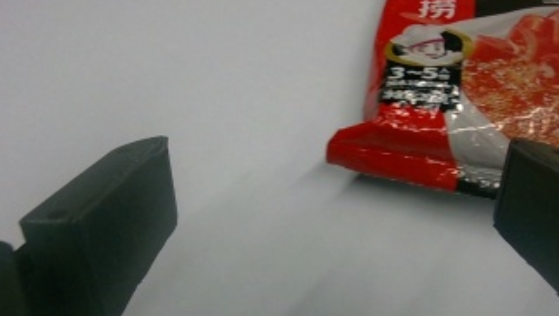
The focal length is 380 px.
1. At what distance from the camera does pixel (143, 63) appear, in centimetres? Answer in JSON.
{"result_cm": 24.2}
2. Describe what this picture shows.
A mostly red food packet lies on a plain pale surface at the upper right, with two dark gripper fingers at the left and right edges.
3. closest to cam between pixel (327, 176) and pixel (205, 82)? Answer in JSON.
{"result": "pixel (327, 176)"}
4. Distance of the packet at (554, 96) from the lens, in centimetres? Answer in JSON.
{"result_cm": 13.7}
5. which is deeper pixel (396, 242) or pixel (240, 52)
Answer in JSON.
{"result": "pixel (240, 52)"}
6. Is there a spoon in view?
No, there is no spoon.
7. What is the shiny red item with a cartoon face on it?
It is a food packet with Chinese writing on it.
